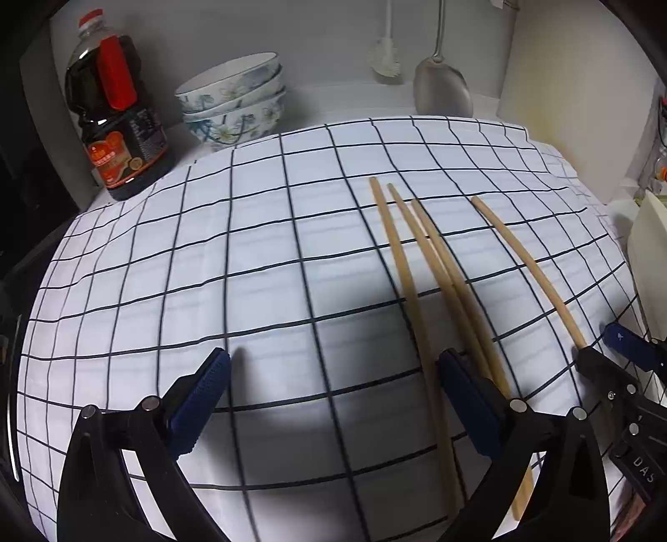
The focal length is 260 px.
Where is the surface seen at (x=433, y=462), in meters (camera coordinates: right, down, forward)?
(0.045, 0.082, 0.086)

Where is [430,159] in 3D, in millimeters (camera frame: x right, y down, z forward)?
(93, -115, 215)

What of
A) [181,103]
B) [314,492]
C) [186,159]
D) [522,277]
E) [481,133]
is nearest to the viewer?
[314,492]

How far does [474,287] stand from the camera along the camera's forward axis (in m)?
0.14

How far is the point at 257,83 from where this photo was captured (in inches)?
7.00

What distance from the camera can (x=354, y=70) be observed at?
0.891 feet

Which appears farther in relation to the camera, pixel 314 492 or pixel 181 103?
pixel 181 103

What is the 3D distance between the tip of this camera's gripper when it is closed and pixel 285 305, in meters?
0.03

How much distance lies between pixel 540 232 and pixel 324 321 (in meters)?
0.20

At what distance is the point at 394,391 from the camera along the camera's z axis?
10.8 centimetres

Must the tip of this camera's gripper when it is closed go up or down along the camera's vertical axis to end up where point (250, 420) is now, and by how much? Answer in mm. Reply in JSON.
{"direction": "down", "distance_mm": 30}

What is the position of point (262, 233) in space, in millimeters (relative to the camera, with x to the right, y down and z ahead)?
(-48, -31, 166)

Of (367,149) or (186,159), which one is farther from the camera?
(186,159)

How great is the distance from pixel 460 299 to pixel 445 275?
17 millimetres

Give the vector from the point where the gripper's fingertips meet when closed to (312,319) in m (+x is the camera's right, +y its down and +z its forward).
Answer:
(-0.010, -0.014, 0.000)

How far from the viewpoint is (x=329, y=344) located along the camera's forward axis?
122mm

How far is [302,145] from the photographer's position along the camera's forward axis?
211 millimetres

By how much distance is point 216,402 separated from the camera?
90 mm

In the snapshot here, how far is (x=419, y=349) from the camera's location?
4.64 inches

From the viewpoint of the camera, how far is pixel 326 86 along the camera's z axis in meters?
0.28

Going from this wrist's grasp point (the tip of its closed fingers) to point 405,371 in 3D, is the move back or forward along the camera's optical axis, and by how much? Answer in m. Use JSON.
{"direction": "back", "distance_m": 0.018}

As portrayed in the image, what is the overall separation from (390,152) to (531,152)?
21.7cm

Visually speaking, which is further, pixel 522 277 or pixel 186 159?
pixel 186 159

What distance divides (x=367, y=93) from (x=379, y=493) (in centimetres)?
42.4

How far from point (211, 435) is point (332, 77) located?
1.327 ft

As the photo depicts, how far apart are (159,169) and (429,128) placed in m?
0.31

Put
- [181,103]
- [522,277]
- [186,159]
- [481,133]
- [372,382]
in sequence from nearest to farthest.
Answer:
[372,382]
[522,277]
[181,103]
[481,133]
[186,159]
